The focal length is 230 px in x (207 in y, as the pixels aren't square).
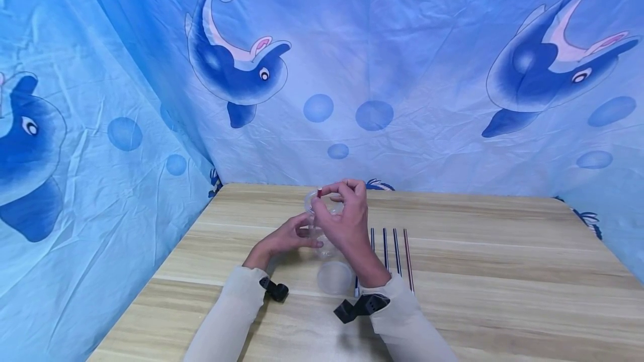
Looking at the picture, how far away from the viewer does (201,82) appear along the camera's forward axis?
1.794 feet

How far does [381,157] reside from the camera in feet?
2.086

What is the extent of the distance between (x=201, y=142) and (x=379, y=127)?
54.6cm

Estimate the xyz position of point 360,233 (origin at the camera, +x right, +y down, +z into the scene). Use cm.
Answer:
(4.8, 8.4, 33.5)

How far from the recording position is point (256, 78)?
52.1cm

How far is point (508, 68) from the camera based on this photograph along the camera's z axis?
449 mm

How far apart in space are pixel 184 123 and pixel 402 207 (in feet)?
2.199

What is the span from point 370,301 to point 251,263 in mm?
234

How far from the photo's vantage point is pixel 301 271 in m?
0.510

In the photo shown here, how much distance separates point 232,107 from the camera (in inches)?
22.80

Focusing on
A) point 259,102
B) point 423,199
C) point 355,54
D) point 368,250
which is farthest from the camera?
point 423,199

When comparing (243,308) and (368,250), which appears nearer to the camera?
(368,250)

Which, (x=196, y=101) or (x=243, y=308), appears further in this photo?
(x=196, y=101)

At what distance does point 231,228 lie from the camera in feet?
2.048

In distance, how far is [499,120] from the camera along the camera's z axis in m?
0.523

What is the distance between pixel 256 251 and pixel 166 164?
345mm

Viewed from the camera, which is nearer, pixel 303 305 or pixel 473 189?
pixel 303 305

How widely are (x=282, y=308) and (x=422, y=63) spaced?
0.588 metres

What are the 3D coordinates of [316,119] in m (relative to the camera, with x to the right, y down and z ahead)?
(-0.027, -0.168, 0.573)

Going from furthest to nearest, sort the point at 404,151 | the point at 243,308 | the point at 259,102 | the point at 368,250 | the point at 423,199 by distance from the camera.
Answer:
the point at 423,199, the point at 404,151, the point at 259,102, the point at 243,308, the point at 368,250

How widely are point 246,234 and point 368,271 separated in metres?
0.393

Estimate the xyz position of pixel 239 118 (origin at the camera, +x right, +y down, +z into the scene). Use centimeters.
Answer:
(-22.5, -17.6, 60.0)

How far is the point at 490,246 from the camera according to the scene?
0.536m
